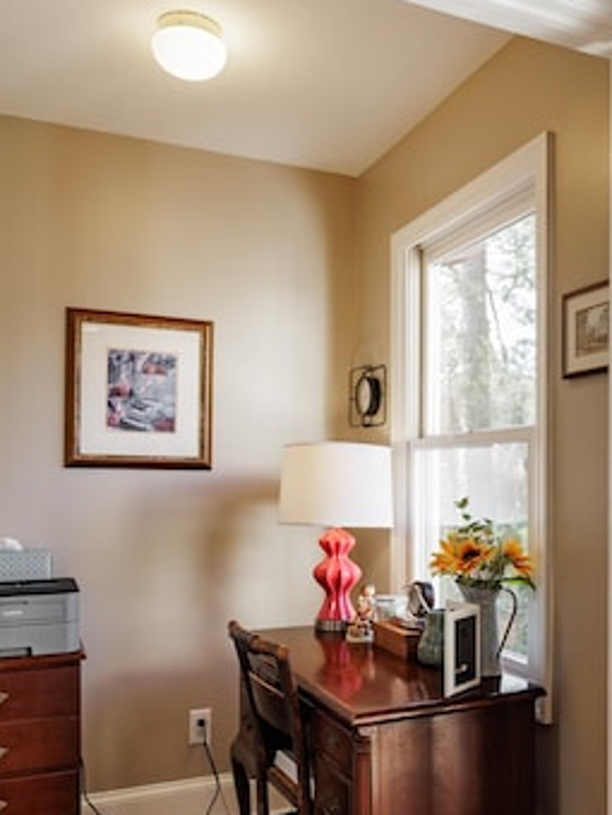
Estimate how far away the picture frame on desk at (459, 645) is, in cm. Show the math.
Edge pixels: (462, 603), (462, 692)
Real span ≈ 22.0 cm
Span in the image = 692 - 603 = 89 px
Focal length ≈ 790 px
Depth = focal length · real span / span in the image = 790 · 22.0 / 89 = 195.3 cm
